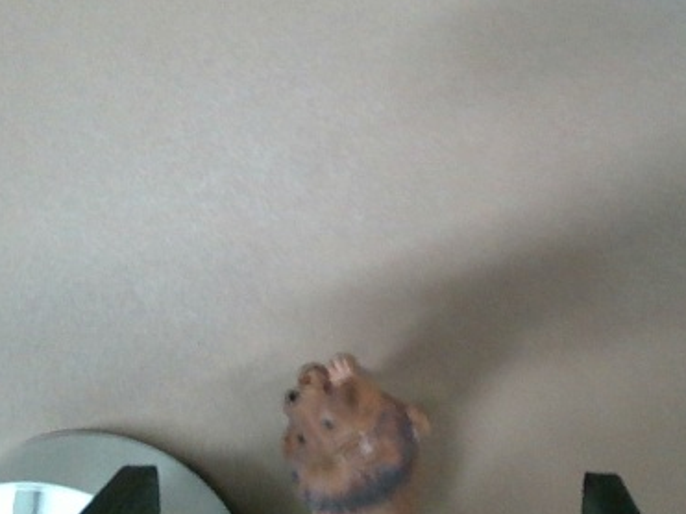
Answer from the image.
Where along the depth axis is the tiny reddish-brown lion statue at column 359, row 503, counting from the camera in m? 0.184 meters.
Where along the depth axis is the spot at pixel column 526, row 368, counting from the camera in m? 0.239 meters.
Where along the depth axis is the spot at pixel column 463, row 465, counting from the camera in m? 0.250 meters.
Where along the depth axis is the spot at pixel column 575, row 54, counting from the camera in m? 0.217 meters.
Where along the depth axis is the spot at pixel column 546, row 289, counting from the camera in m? 0.233 meters.
